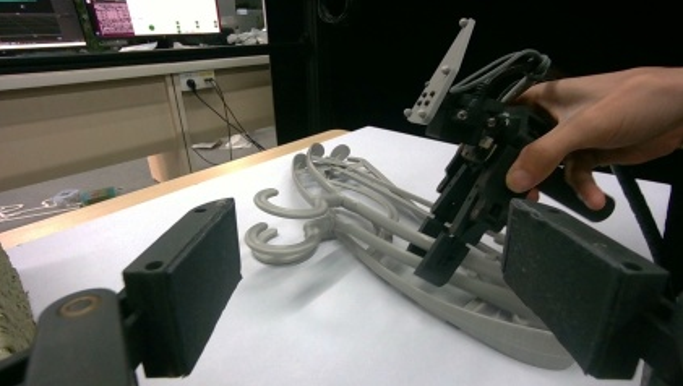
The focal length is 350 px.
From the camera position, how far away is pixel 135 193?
522 mm

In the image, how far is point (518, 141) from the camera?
0.740 feet

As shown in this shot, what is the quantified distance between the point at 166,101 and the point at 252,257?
1.415 metres

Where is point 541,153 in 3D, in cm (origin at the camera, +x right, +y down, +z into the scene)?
(12.1, -2.4, 21.2)

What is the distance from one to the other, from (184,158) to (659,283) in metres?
1.780

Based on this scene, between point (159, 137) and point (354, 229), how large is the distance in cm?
148.9

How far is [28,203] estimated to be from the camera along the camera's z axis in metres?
1.863

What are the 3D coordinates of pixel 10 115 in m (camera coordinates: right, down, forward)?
(-1.155, -0.269, 1.224)

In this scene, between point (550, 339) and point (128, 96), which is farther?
point (128, 96)

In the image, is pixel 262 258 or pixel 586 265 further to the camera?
pixel 262 258

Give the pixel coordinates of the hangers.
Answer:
[356,210]

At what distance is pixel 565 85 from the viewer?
0.236 m

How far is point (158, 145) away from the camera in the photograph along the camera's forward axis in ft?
5.127

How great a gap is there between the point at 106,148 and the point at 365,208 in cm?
149.3

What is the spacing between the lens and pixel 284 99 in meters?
1.462

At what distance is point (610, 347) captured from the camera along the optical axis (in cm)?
6.8

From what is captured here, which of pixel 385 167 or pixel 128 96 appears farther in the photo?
pixel 128 96

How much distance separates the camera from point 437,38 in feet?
3.471
